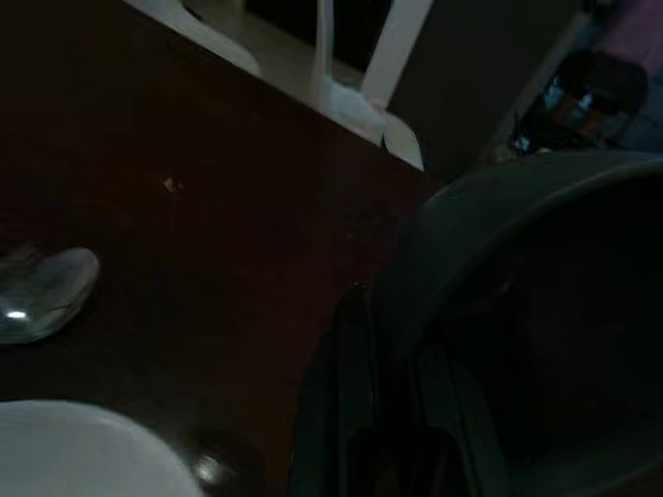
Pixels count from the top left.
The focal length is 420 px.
Of the black mug at x=540, y=311 and the point at x=427, y=296, the shallower in depth is the point at x=427, y=296.
The range offset of the point at x=114, y=270 beyond the point at x=203, y=430 is 5cm.
The direct distance between the point at x=427, y=296 and the black mug at x=540, y=311 works out to 8cm.
The point at x=133, y=280 is at a depth of 26cm.
Judging by eye, the point at x=226, y=233 is 32cm from the camera.
The point at x=377, y=369 has a depth from the camera of 7cm.
